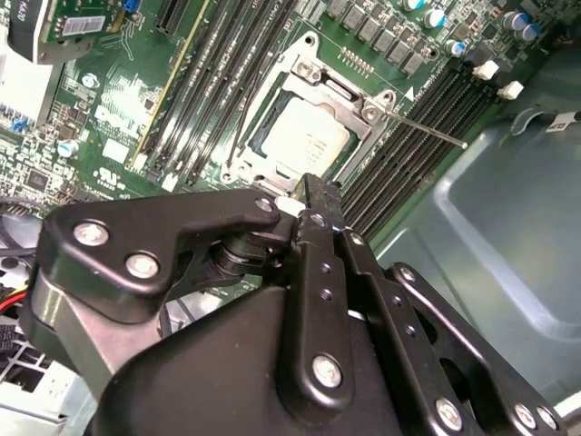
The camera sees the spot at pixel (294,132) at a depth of 0.210 meters.
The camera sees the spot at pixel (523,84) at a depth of 0.208 meters.
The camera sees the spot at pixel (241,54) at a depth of 0.194 meters.
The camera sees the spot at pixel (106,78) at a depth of 0.199 meters.
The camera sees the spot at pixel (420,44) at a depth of 0.194 meters.
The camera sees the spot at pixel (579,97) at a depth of 0.173 meters.
